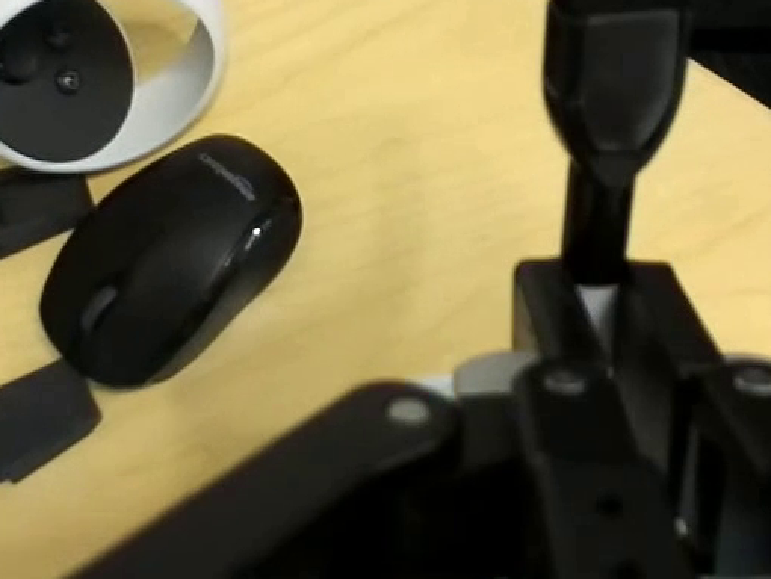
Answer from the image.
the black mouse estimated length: 0.093 metres
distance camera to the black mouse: 0.354 metres
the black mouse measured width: 0.058 metres
